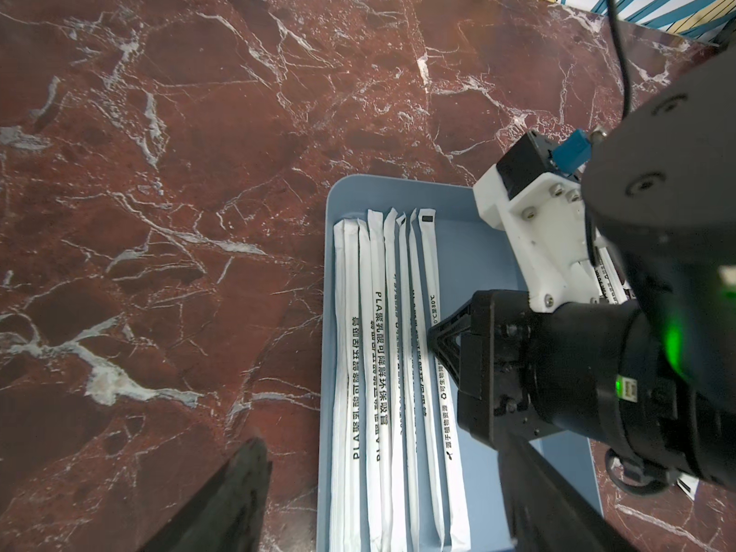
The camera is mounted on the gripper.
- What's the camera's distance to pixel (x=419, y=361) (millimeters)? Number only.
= 235
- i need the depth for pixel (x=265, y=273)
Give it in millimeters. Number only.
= 239
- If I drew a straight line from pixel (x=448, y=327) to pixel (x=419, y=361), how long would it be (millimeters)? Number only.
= 41
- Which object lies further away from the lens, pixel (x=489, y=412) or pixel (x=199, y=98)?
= pixel (x=199, y=98)
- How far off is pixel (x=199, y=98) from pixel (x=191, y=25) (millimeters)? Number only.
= 78
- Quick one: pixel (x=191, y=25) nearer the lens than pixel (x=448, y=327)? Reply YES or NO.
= NO.
